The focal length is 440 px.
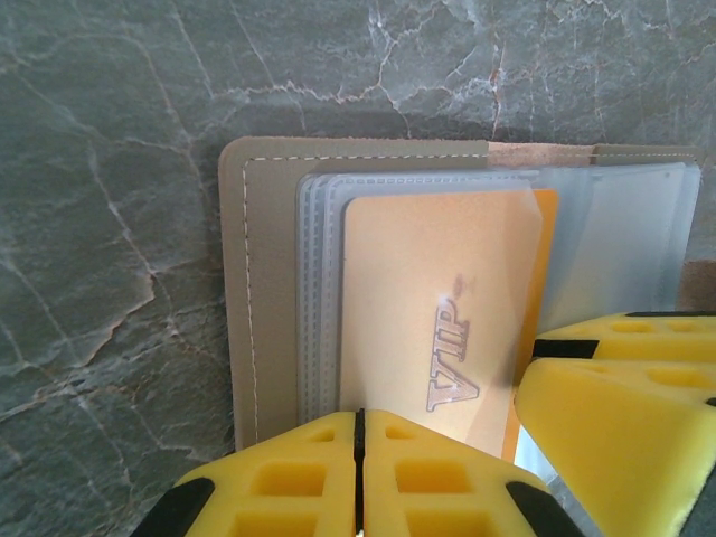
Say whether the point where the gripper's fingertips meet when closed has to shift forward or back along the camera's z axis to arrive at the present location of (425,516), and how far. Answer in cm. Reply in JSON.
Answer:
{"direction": "back", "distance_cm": 3.6}

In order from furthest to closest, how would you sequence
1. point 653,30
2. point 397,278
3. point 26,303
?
point 653,30 > point 397,278 > point 26,303

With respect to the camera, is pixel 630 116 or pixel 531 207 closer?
pixel 531 207

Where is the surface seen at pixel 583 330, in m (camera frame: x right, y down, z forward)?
(0.063, 0.017, 0.120)

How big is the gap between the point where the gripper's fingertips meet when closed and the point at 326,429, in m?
0.01

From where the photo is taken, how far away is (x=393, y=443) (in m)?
0.07

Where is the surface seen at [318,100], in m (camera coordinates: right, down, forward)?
(-0.007, -0.032, 0.084)

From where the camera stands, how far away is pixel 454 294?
0.10 meters

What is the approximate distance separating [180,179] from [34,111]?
0.072ft

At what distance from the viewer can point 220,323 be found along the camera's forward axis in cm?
8.4

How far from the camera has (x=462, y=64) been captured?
3.85 inches

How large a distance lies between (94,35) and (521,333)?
0.345 feet

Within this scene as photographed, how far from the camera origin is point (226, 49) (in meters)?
0.07

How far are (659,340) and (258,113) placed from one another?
10.7cm

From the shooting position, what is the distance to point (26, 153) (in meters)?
0.06

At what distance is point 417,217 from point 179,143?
0.151ft

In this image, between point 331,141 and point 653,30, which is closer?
point 331,141

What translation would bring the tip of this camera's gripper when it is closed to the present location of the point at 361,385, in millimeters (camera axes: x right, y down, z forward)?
(1, -10, -1)

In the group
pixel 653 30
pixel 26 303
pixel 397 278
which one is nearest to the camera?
pixel 26 303

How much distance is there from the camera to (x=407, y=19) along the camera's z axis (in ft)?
0.29

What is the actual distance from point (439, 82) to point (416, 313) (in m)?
0.05

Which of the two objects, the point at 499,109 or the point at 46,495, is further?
the point at 499,109

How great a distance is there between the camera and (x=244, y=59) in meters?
0.08

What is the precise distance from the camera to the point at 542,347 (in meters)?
0.12

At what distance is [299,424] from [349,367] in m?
0.02

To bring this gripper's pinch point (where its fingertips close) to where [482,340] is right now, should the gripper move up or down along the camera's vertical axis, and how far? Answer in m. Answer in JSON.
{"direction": "up", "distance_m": 0.018}

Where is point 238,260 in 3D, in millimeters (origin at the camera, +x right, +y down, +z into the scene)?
(-21, -2, 81)
